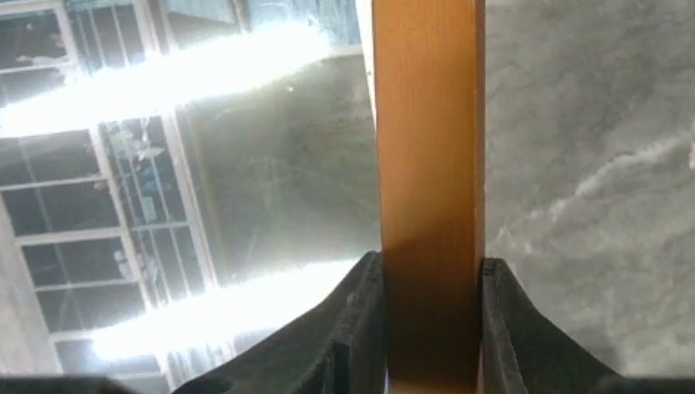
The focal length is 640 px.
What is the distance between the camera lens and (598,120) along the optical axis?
0.189 meters

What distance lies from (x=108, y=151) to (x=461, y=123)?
5.24 inches

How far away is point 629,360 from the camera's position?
0.213 meters

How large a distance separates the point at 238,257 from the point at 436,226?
108mm

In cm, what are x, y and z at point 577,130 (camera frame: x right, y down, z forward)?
(7.2, -2.1, 19.1)

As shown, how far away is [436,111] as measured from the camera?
131mm

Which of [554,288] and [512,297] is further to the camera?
[554,288]

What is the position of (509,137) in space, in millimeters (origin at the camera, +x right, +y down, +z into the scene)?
(51, -19, 196)

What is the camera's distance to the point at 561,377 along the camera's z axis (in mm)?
75

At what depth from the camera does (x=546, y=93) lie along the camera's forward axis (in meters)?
0.190

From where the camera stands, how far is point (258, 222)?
0.219m

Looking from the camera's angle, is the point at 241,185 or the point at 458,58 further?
the point at 241,185

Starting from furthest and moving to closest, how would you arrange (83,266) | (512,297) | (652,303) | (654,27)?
(83,266) → (652,303) → (654,27) → (512,297)

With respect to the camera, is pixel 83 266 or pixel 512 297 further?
pixel 83 266

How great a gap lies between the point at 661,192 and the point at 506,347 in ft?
0.438

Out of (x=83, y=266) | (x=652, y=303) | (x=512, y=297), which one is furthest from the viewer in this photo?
(x=83, y=266)

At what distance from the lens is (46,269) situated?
9.34 inches

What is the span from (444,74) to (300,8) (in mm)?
79

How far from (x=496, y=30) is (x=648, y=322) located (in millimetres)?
112

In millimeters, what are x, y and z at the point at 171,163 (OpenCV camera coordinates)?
(-55, -11, 217)

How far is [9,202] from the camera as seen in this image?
0.231m

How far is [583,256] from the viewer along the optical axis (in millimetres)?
204

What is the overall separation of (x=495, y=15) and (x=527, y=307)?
109 millimetres
